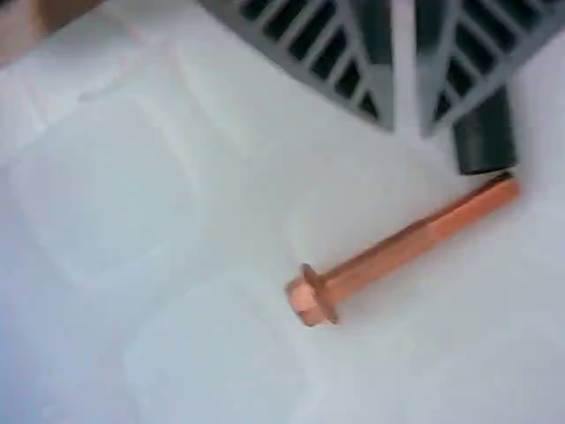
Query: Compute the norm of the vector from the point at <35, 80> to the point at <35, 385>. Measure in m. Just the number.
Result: 0.184
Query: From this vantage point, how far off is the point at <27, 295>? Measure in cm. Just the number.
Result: 24.3
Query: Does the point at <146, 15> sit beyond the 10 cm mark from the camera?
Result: Yes.
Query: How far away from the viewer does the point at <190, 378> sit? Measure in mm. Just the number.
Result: 258
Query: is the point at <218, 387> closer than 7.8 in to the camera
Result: No.
